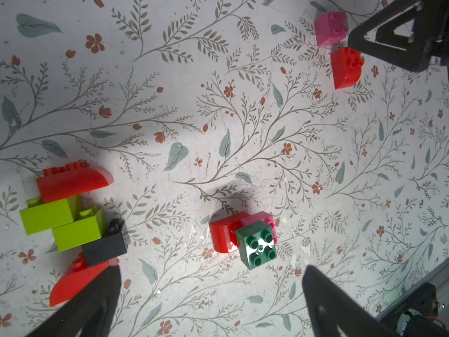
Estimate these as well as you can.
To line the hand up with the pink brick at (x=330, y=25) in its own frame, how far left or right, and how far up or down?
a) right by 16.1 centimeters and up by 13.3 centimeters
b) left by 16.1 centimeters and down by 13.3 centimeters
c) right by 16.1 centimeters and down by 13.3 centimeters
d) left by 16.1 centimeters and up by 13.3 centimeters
a) right by 16.1 centimeters and up by 13.3 centimeters
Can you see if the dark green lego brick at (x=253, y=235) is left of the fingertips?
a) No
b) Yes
a) No
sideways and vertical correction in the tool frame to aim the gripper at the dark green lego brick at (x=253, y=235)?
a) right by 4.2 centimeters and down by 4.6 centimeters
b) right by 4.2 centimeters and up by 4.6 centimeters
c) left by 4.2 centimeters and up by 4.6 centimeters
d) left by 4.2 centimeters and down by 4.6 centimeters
a) right by 4.2 centimeters and down by 4.6 centimeters
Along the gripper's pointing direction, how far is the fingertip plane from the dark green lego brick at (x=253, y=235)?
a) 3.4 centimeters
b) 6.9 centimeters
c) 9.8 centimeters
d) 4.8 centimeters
b) 6.9 centimeters
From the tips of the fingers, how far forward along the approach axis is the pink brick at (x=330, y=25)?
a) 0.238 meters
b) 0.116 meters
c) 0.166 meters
a) 0.238 meters
